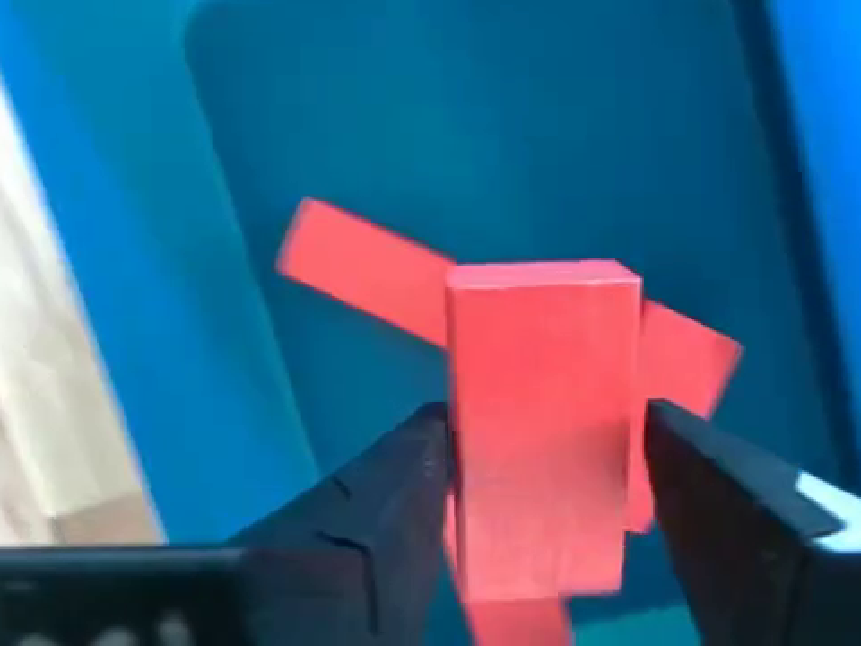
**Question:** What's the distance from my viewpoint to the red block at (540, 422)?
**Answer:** 96 mm

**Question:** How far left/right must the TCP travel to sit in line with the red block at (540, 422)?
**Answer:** left by 3 mm

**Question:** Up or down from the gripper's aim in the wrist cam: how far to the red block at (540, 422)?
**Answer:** up by 7 mm

